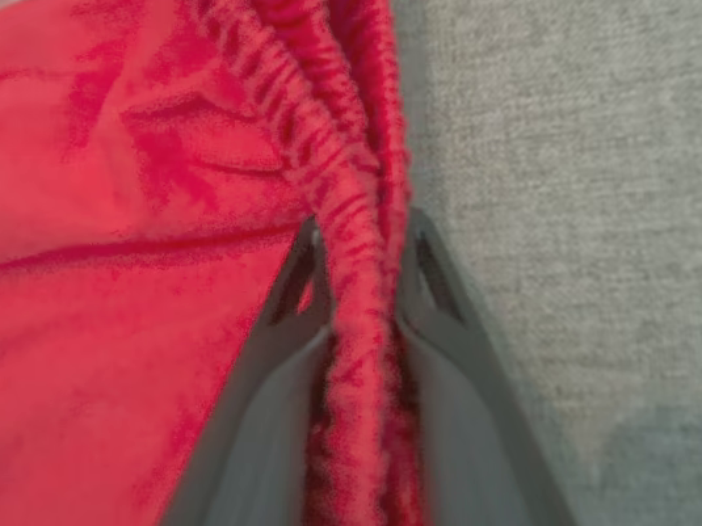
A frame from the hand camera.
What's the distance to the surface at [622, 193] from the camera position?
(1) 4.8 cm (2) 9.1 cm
2
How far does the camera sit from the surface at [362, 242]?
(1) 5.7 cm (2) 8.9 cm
2
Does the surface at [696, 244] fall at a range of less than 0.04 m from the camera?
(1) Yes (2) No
2
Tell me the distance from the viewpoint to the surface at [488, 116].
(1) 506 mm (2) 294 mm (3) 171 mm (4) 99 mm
4
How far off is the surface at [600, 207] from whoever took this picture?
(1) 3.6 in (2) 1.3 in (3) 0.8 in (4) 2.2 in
1
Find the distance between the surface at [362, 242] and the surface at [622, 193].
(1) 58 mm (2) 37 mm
2
